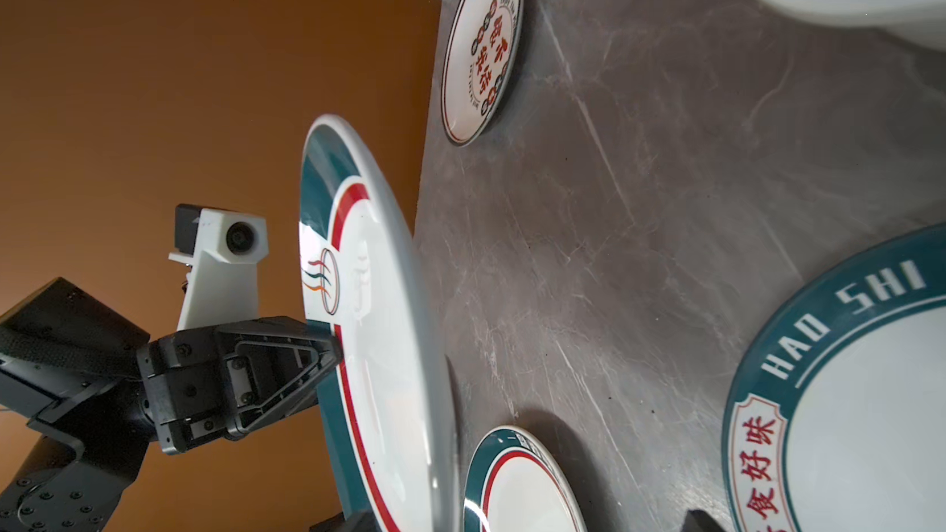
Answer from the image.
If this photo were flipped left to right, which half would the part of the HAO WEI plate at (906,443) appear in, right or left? left
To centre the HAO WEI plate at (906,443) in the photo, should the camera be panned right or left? right
